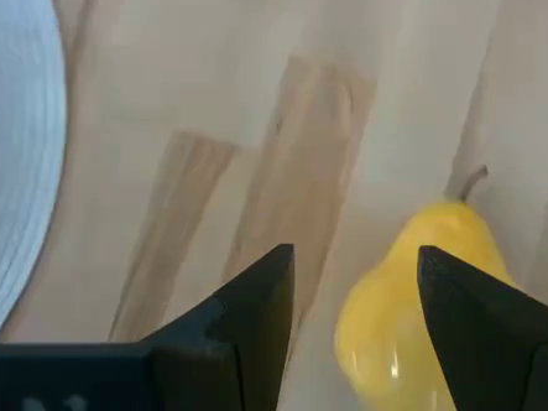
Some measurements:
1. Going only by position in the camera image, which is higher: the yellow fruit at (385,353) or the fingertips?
the fingertips
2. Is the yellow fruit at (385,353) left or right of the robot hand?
right
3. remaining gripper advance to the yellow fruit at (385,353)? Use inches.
1.5 in
